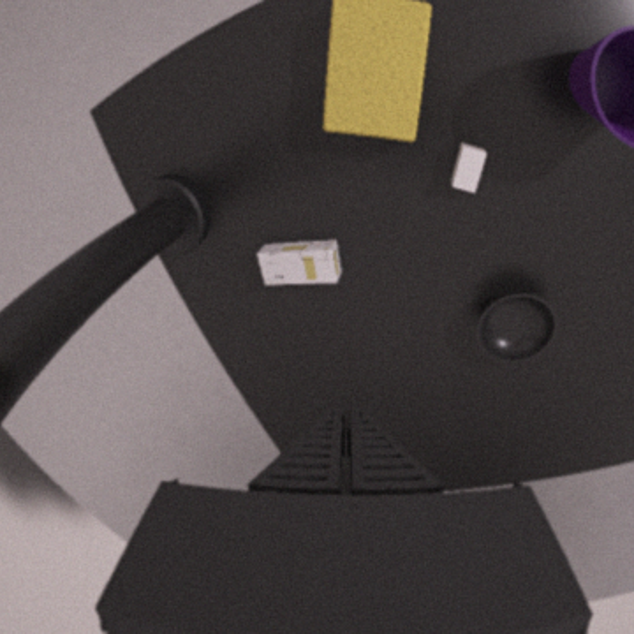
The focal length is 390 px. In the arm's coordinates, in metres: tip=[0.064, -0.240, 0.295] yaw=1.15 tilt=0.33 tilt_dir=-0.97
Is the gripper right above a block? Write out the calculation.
Block: pixel (469, 168)
Where the gripper would land: (396, 205)
Gap right in the image ~ 0.061 m
Gap up in the image ~ 0.046 m
Image right, in the arm's axes = (cos(yaw), sin(yaw)) = (cos(1.15), sin(1.15)) = (0.408, 0.913)
Image up, in the arm's axes = (-sin(yaw), cos(yaw)) = (-0.913, 0.408)
Move = gap right * image right + gap up * image up = 0.061 * (0.408, 0.913) + 0.046 * (-0.913, 0.408) = (-0.017, 0.074) m
Goal = tip + move = (0.064, -0.240) + (-0.017, 0.074) = (0.047, -0.166) m
Length of the move = sqrt((-0.017)**2 + 0.074**2) = 0.076 m
Lined up (within 0.02 m)? 0.076 >= 0.02, so no
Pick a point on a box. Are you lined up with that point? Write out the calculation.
Box: pixel (300, 263)
Where the gripper would land: (396, 205)
Gap right in the image ~ -0.087 m
Gap up in the image ~ -0.057 m
Image right, in the arm's axes = (cos(yaw), sin(yaw)) = (cos(1.15), sin(1.15)) = (0.408, 0.913)
Image up, in the arm's axes = (-sin(yaw), cos(yaw)) = (-0.913, 0.408)
Move = gap right * image right + gap up * image up = -0.087 * (0.408, 0.913) + (-0.057) * (-0.913, 0.408) = (0.017, -0.103) m
Goal = tip + move = (0.064, -0.240) + (0.017, -0.103) = (0.081, -0.343) m
Length of the move = sqrt(0.017**2 + (-0.103)**2) = 0.104 m
Lined up (within 0.02 m)? 0.104 >= 0.02, so no
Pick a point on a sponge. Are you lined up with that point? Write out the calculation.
Sponge: pixel (375, 67)
Where the gripper would land: (396, 205)
Gap right in the image ~ -0.018 m
Gap up in the image ~ 0.123 m
Image right, in the arm's axes = (cos(yaw), sin(yaw)) = (cos(1.15), sin(1.15)) = (0.408, 0.913)
Image up, in the arm's axes = (-sin(yaw), cos(yaw)) = (-0.913, 0.408)
Move = gap right * image right + gap up * image up = -0.018 * (0.408, 0.913) + 0.123 * (-0.913, 0.408) = (-0.120, 0.034) m
Goal = tip + move = (0.064, -0.240) + (-0.120, 0.034) = (-0.056, -0.206) m
Length of the move = sqrt((-0.120)**2 + 0.034**2) = 0.125 m
Lined up (within 0.02 m)? 0.125 >= 0.02, so no
